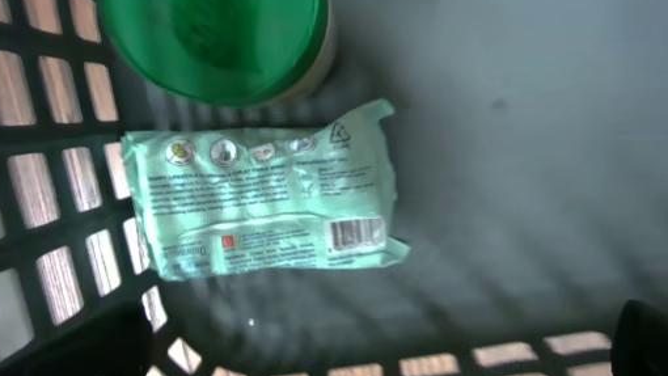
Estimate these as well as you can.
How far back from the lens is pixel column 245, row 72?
Approx. 0.130 metres.
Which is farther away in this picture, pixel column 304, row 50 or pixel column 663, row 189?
Pixel column 663, row 189.
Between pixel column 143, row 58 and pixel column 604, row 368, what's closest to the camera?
Pixel column 604, row 368.
